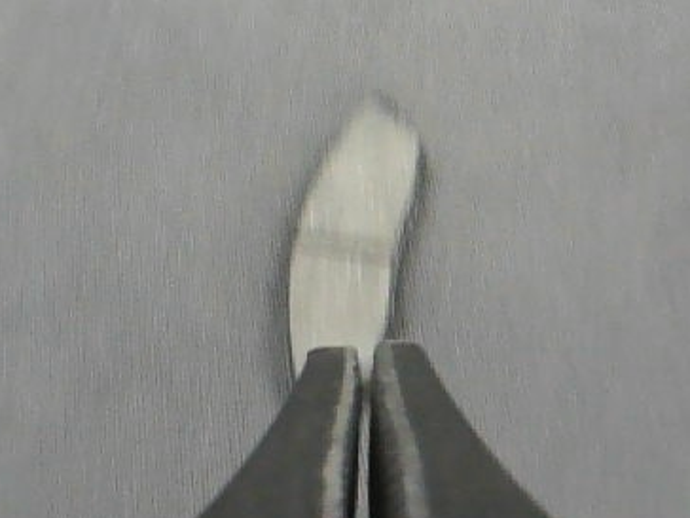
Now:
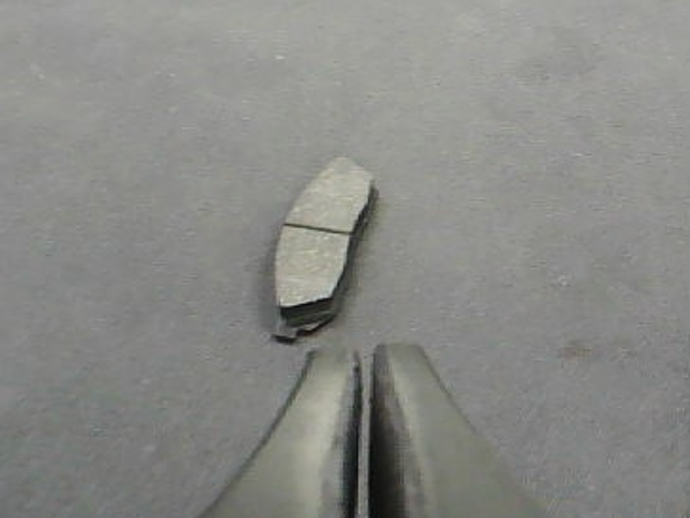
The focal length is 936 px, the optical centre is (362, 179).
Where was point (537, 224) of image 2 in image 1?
[661, 201]
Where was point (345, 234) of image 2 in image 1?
[387, 252]
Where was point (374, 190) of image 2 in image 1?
[422, 156]
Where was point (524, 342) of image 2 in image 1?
[649, 420]
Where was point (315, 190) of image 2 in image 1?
[337, 171]
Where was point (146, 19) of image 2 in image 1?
out of view
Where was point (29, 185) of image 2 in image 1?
out of view
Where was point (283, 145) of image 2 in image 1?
[283, 66]
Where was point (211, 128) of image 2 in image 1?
[176, 38]
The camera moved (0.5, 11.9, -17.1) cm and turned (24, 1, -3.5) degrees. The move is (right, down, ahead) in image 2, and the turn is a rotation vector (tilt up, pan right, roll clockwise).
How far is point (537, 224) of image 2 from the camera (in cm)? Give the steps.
Match in image 1: (661, 201)
Lens distortion: small
Without the rotation = (661, 201) rotated by (-24, -1, 3.5) degrees = (660, 642)
Parallax in y = 642 − 224 = 418 px
Pixels from centre = 642 − 179 = 463 px
Depth = (focal length × move down − pixels from centre × move ahead) / parallax = (936 × 11.9 − 463 × (-17.1)) / 418 = (11138.4 − (-7917.3)) / 418 = 19055.7 / 418 = 45.6 cm
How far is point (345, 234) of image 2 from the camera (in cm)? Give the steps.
Match in image 1: (387, 252)
Lens distortion: small
Without the rotation = (387, 252) rotated by (-24, -1, 3.5) degrees = (354, 687)
Parallax in y = 687 − 234 = 453 px
Pixels from centre = 687 − 179 = 508 px
Depth = (focal length × move down − pixels from centre × move ahead) / parallax = (936 × 11.9 − 508 × (-17.1)) / 453 = (11138.4 − (-8686.8)) / 453 = 19825.2 / 453 = 43.8 cm
